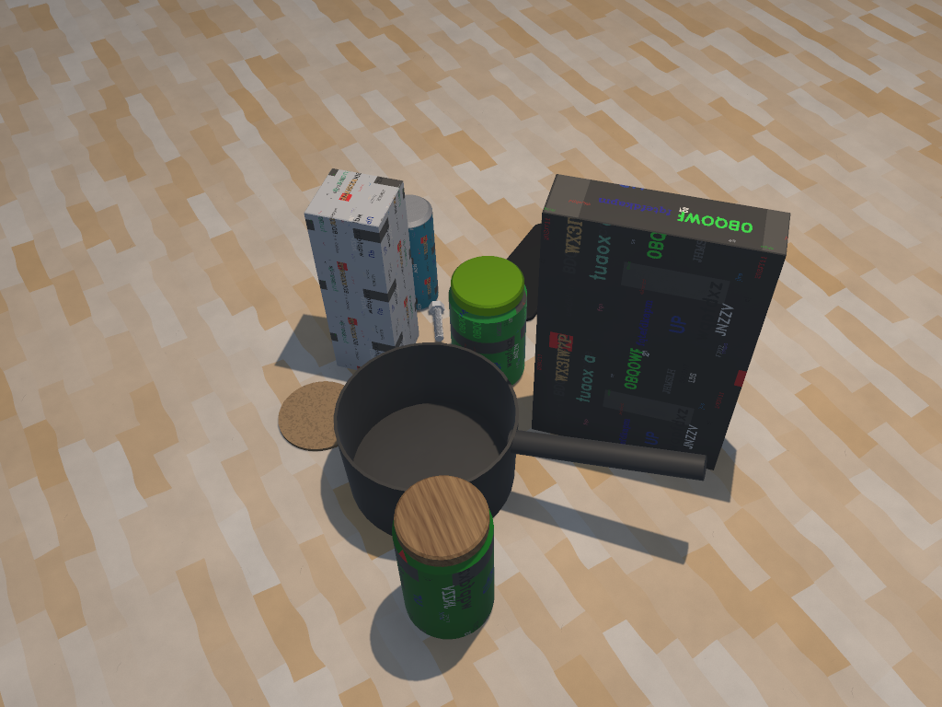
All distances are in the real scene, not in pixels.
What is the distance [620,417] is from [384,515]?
244mm

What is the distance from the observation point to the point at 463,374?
2.926ft

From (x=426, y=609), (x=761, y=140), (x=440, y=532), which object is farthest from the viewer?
(x=761, y=140)

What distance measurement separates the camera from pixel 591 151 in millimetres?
1212

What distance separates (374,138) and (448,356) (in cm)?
48.6

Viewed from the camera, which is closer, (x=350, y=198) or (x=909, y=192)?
(x=350, y=198)

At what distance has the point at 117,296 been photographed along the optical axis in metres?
1.05

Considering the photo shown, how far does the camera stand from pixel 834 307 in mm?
1017

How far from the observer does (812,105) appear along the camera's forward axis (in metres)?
1.27

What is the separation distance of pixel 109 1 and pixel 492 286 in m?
1.05

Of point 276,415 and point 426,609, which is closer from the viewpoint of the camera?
point 426,609

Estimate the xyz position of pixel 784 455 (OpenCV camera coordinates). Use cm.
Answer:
(31.3, 10.2, 89.0)

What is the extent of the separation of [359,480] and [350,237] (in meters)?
0.22

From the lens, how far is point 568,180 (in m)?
0.72

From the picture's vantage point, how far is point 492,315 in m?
0.85

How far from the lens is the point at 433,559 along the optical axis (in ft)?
2.18

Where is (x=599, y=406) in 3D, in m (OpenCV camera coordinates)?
(0.123, 0.051, 0.856)
